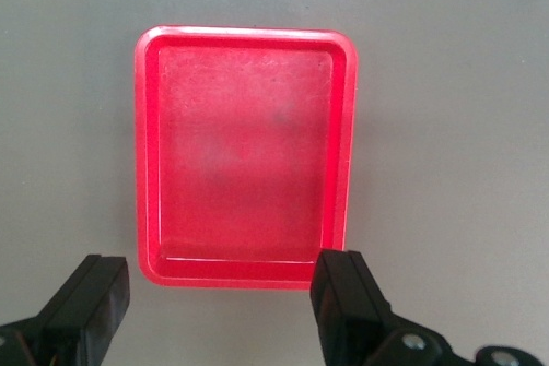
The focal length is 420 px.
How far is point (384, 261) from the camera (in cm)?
57.6
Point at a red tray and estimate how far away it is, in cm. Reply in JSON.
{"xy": [244, 109], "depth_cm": 53.7}
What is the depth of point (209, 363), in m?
0.603
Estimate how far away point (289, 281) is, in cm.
55.3
